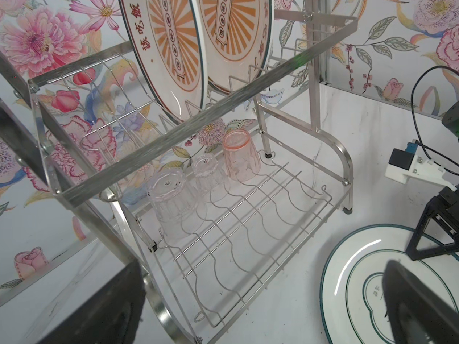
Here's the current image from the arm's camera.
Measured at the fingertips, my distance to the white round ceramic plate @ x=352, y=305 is 0.340m.
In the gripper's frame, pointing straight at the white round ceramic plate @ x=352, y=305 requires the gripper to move down.
